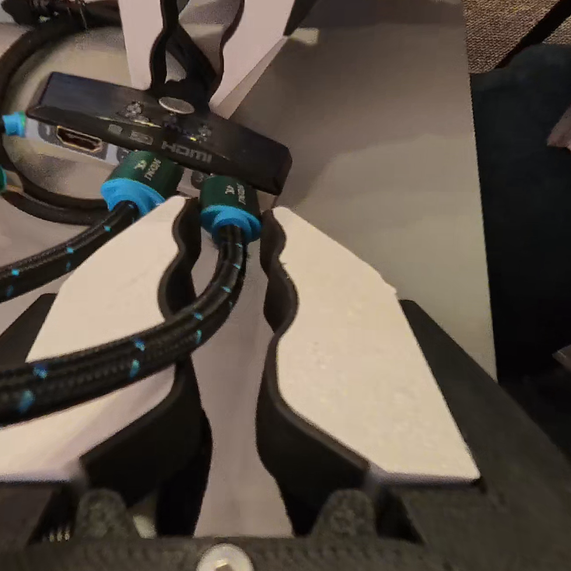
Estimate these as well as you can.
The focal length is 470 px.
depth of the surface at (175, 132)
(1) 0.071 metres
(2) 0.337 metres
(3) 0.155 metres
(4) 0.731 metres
3
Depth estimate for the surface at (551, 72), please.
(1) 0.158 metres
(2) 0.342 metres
2
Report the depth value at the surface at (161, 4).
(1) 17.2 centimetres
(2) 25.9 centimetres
1
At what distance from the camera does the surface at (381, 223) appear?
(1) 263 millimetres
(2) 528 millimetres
1
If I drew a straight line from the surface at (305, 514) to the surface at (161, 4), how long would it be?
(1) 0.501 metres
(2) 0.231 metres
2
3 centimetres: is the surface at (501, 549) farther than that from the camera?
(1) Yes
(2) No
1
